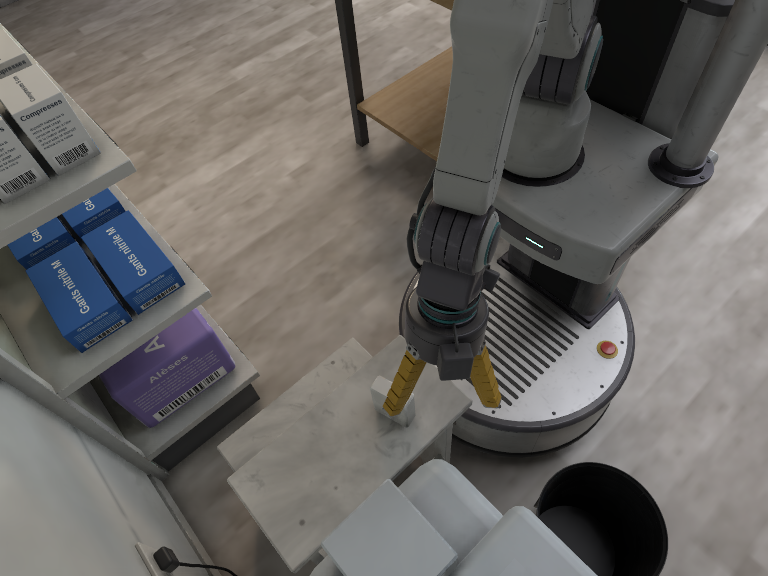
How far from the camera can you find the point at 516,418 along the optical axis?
3.876 feet

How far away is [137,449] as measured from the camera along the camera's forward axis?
1.28 meters

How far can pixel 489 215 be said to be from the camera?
47.2 centimetres

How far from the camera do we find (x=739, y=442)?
4.451ft

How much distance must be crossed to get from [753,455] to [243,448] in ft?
4.06

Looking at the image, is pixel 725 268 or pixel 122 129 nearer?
pixel 725 268

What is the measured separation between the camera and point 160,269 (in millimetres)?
1061

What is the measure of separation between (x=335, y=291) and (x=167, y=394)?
0.61 m

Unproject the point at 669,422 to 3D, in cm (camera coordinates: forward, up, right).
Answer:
(139.8, -35.0, 74.2)

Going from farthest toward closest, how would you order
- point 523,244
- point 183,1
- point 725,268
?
point 183,1 → point 725,268 → point 523,244

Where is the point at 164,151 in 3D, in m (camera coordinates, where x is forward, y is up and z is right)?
(2.175, 0.552, -0.887)

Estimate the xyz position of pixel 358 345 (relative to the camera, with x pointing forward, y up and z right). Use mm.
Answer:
(1312, -140, -62)

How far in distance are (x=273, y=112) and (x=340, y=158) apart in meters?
0.43

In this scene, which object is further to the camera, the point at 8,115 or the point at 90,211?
the point at 90,211

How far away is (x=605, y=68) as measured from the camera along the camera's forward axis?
853 mm

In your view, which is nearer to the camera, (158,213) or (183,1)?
(158,213)

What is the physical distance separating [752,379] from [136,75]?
2.69 meters

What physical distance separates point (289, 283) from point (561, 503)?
1014mm

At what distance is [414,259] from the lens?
0.53 m

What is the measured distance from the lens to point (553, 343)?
1279 millimetres

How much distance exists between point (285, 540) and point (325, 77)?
203.6 centimetres

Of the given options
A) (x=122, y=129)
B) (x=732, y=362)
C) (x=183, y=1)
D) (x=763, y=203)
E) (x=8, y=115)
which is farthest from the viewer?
(x=183, y=1)

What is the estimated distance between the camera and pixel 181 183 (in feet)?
6.75
